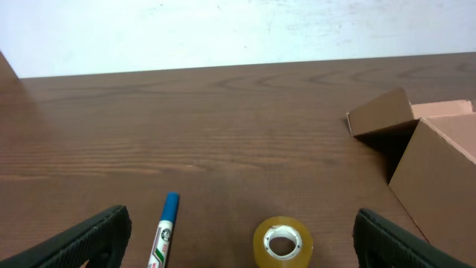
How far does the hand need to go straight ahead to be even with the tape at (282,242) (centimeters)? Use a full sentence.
The forward distance from the fingertips along the gripper's pointing direction to the tape at (282,242) is 10.2cm.
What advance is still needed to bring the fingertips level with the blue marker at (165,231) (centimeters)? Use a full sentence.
The remaining forward travel before the fingers are even with the blue marker at (165,231) is 10.7cm.
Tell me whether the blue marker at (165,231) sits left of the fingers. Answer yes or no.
Yes.
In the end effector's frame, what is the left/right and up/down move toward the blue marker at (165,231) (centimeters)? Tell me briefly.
Go 7.6cm to the left and 12.5cm down.
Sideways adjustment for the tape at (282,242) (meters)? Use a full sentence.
The horizontal offset in the image from the tool tip to the tape at (282,242) is 0.045m to the right.
